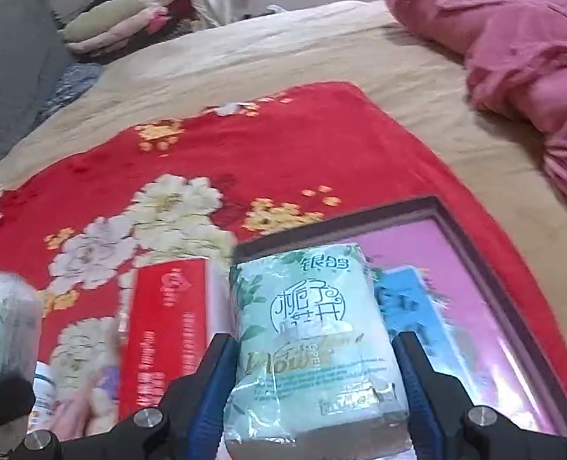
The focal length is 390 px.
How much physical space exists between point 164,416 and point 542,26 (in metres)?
0.755

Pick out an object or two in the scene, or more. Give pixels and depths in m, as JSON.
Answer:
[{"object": "held tissue pack", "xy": [315, 362], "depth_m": 0.104}, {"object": "pink tray", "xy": [479, 305], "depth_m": 0.308}]

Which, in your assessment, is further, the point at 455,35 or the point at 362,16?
the point at 362,16

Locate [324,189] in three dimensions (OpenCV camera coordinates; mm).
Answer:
(52, -52, 495)

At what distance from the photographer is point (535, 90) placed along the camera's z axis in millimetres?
417

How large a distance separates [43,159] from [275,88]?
61.6 centimetres

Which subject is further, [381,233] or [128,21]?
[128,21]

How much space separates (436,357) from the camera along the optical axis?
284mm

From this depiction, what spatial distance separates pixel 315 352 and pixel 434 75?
0.796 m

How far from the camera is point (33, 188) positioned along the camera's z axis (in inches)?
27.52

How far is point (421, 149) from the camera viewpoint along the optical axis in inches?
20.10

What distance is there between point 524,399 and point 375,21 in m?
1.289

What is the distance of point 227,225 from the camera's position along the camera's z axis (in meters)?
0.486

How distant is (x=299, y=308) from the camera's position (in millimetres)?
119

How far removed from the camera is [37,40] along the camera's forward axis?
4.396 feet

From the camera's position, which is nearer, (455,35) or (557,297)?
(557,297)

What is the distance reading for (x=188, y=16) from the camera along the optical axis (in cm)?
208.0

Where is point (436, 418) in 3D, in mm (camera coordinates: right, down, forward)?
(34, 43, 75)
